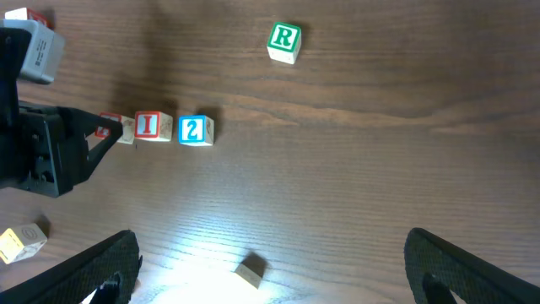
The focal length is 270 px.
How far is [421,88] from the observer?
294 millimetres

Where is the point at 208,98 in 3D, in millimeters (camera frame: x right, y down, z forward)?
(-70, -62, 325)

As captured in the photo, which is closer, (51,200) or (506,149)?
(506,149)

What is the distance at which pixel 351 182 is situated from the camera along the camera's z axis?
296mm

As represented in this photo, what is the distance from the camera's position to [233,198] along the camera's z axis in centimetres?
31.2

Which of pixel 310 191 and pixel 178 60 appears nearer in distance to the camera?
pixel 310 191

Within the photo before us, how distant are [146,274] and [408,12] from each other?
424 mm

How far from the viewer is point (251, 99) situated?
1.044 feet

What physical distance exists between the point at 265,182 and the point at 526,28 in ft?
1.046

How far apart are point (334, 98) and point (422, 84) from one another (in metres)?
0.094

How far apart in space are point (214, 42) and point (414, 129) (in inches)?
9.81

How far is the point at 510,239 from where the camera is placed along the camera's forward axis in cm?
27.0

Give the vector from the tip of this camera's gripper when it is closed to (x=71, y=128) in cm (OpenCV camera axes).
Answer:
(-15.8, -5.3, 12.4)

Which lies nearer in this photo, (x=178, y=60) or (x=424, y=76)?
(x=424, y=76)

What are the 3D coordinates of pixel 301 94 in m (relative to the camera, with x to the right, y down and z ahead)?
(0.039, -0.064, 0.311)

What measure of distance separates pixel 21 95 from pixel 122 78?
0.148 m

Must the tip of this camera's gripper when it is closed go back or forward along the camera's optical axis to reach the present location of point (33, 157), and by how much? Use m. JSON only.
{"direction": "forward", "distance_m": 0.111}

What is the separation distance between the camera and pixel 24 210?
347 mm

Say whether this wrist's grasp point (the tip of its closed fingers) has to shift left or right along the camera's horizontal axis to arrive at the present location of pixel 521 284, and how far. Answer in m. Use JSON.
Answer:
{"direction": "right", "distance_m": 0.055}

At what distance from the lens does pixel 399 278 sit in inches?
11.07

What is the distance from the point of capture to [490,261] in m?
0.271

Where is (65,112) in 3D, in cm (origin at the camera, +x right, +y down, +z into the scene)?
(-16.3, -3.1, 21.9)

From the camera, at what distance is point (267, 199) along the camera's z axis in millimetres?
306

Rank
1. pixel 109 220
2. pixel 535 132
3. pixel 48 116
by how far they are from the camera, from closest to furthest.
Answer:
pixel 48 116, pixel 535 132, pixel 109 220

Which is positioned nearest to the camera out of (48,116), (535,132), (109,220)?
(48,116)

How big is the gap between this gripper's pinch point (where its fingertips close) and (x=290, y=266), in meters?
0.223

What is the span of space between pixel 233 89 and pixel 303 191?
0.466ft
